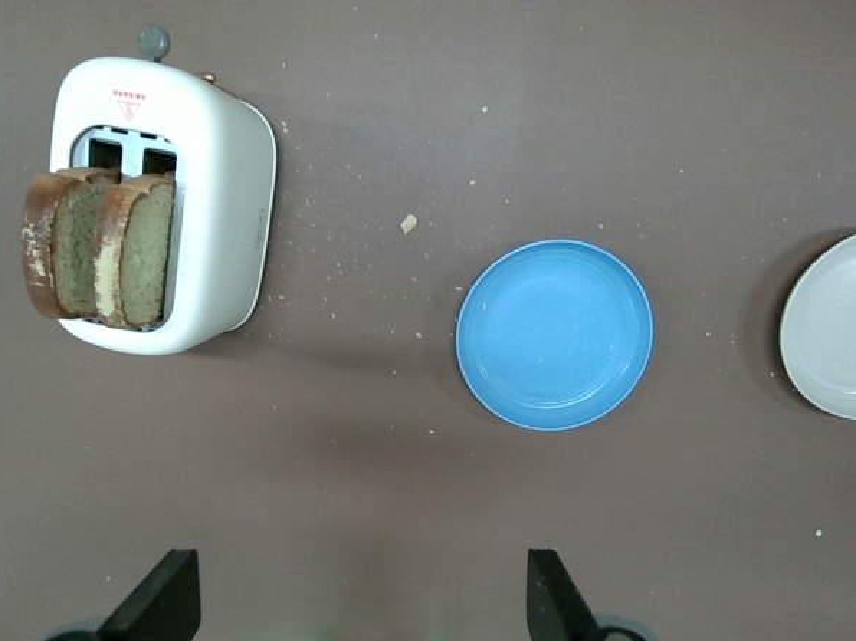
> I want to add a text label beside the grey knob on its side away from the gripper. Should it go to the left or right of the grey knob?
Left
> With the camera turning leftward, would whatever is at the centre of the current view leave the shot earlier or later than the grey knob?
Earlier
